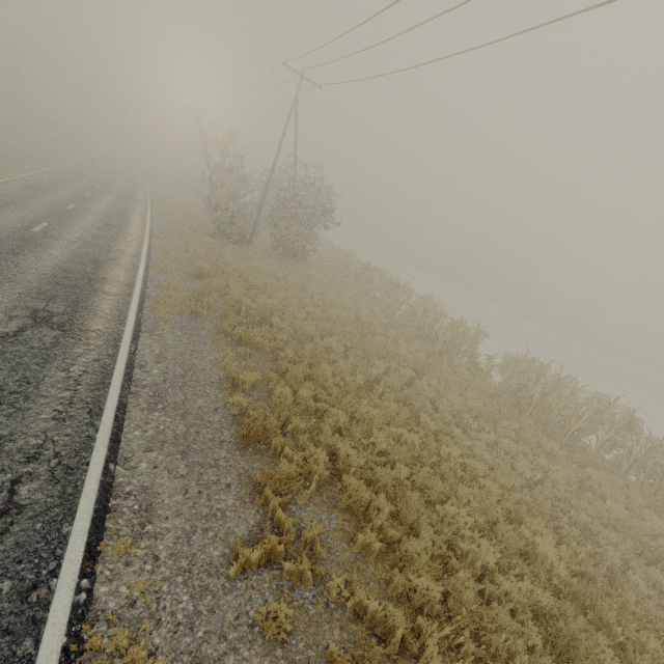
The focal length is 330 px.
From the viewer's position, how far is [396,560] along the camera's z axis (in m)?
5.40

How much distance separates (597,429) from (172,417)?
14.1 m

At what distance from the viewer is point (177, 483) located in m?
5.16

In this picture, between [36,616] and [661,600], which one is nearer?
[36,616]

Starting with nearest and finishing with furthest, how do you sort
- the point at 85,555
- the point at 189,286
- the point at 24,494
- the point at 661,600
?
the point at 85,555 < the point at 24,494 < the point at 661,600 < the point at 189,286

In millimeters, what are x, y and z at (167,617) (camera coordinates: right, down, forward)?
(-1804, 3136, 3643)

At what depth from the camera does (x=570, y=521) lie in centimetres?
746

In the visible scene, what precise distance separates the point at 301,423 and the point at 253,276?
1060 cm

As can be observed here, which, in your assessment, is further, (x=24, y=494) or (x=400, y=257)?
(x=400, y=257)

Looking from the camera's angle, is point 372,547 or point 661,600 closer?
point 372,547

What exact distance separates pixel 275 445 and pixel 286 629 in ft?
9.36

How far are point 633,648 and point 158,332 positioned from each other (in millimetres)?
11267

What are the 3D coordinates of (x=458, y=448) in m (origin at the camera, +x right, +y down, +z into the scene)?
(3.05, 2.82, 8.03)

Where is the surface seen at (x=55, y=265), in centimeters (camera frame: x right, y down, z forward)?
(-865, -209, 1039)

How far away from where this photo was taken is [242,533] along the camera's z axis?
4773 mm

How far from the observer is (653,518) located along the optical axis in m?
8.18

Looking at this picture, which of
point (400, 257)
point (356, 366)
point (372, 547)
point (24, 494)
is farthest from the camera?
point (400, 257)

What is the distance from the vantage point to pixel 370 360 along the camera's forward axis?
1215 cm

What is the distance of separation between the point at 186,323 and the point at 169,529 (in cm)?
688

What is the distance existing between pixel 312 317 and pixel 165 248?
30.0 ft

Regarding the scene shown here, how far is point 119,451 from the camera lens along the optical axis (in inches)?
208
